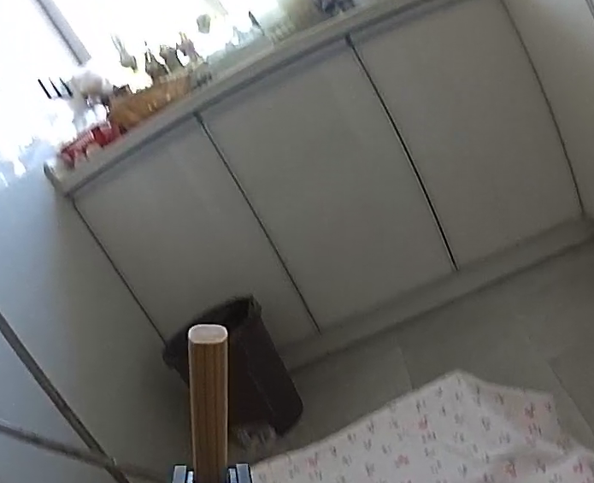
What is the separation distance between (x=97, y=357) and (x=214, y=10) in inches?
49.15

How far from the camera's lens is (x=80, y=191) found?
128.5 cm

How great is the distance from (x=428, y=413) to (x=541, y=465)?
181mm

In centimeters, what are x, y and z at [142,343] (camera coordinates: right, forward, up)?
(-39.6, 129.3, -25.6)

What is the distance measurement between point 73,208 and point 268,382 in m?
0.67

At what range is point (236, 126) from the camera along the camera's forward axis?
48.65 inches

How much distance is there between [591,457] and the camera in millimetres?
480

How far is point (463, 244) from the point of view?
52.11 inches

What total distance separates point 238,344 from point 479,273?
0.68 m

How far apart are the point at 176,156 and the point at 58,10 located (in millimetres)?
1042

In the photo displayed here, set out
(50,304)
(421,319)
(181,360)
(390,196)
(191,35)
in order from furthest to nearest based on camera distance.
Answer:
(191,35) → (421,319) → (390,196) → (181,360) → (50,304)

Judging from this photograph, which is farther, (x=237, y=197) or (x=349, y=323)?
(x=349, y=323)

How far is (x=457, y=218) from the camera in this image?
4.268ft

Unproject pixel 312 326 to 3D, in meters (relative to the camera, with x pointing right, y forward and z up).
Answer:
(0.042, 1.393, -0.223)

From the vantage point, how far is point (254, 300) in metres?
1.23

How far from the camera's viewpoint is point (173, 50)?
175.0cm

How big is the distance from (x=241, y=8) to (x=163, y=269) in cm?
96.7

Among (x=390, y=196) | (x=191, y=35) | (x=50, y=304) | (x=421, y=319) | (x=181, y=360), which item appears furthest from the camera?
(x=191, y=35)

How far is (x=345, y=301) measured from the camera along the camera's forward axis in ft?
4.50

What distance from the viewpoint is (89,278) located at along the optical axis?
1.21m

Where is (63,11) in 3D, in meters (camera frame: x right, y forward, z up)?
(-0.832, 1.751, 0.929)

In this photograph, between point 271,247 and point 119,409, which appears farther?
point 271,247
